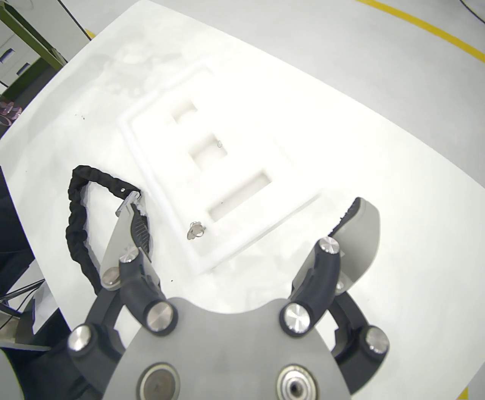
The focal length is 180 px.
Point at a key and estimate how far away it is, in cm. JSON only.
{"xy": [194, 231], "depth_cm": 24.2}
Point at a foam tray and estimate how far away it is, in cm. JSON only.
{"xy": [159, 110], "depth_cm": 31.3}
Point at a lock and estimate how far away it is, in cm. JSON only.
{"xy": [73, 231], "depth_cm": 29.5}
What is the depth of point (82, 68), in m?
0.431
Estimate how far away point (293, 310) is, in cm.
6.0
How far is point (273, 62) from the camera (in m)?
0.324
